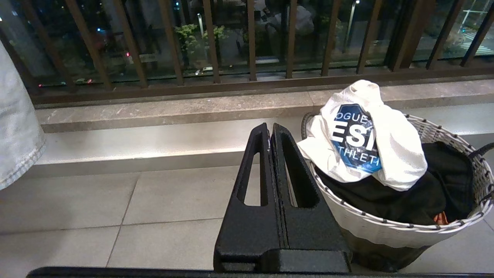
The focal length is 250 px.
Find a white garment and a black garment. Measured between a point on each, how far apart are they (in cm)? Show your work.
White garment: at (344, 155), depth ≈ 52.7 cm
Black garment: at (440, 193), depth ≈ 52.0 cm
Gap across the image ≈ 21.8 cm
Depth gap = 52.7 - 52.0 = 0.7 cm
Straight-line distance = √(gap across the image² + depth gap²) = √(21.8² + 0.7²) = 21.8 cm
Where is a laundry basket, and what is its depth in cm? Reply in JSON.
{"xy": [388, 242], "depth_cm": 51.3}
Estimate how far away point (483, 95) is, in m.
0.857
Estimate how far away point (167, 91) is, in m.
0.893
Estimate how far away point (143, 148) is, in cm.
98.6
